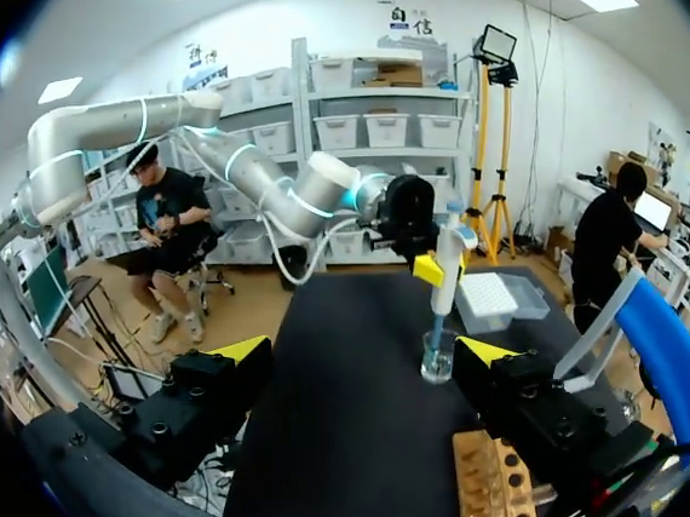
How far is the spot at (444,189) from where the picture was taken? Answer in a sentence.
The picture puts the spot at (444,189) at a depth of 1.63 metres.
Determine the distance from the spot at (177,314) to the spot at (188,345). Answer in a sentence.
The real-world distance between the spot at (177,314) and the spot at (188,345) is approximately 0.42 metres.
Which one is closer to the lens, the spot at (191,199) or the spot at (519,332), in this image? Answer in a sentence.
Of the spot at (191,199) and the spot at (519,332), the one in front from the camera's view is the spot at (519,332).
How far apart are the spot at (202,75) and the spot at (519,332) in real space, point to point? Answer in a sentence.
Going straight from the spot at (202,75) to the spot at (519,332) covers 2.94 metres.
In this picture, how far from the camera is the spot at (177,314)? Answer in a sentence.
The distance between the lens and the spot at (177,314) is 1.70 metres.
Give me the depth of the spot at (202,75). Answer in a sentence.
The estimated depth of the spot at (202,75) from the camera is 1.73 metres.
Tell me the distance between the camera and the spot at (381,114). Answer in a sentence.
Along the camera's viewing axis, the spot at (381,114) is 1.55 metres out.
